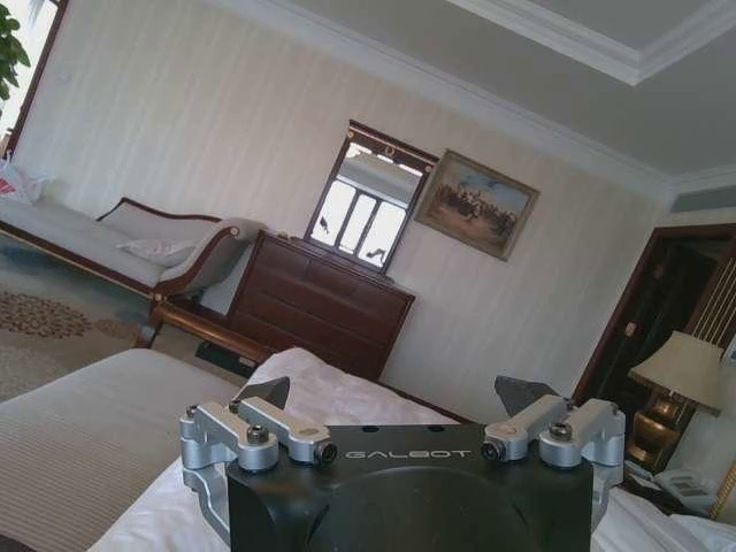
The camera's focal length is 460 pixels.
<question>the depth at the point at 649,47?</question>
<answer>2.38 metres.</answer>
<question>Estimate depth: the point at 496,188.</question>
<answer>3.56 metres.</answer>
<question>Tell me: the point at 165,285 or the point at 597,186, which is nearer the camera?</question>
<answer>The point at 165,285.</answer>
